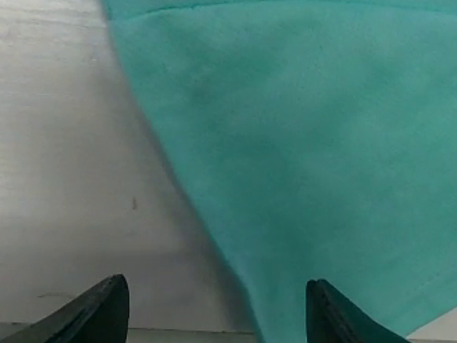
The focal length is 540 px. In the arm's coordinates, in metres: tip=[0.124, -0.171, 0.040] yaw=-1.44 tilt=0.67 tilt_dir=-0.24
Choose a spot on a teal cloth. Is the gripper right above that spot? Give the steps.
Teal cloth: at (399, 88)
Where the gripper would land: (199, 256)
Offset right in the picture ≈ 0.065 m
Offset up in the picture ≈ 0.053 m
Picture right, in the arm's axes = (cos(yaw), sin(yaw)) = (cos(-1.44), sin(-1.44)) = (0.130, -0.991)
Picture up, in the arm's axes = (-sin(yaw), cos(yaw)) = (0.991, 0.130)
Move = offset right × picture right + offset up × picture up = 0.065 × (0.130, -0.991) + 0.053 × (0.991, 0.130) = (0.061, -0.058) m
New position = tip + move = (0.124, -0.171) + (0.061, -0.058) = (0.185, -0.229) m
Distance to move = √(0.061² + (-0.058)²) = 0.084 m
Lined up (within 0.02 m)? 0.084 ≥ 0.02, so no
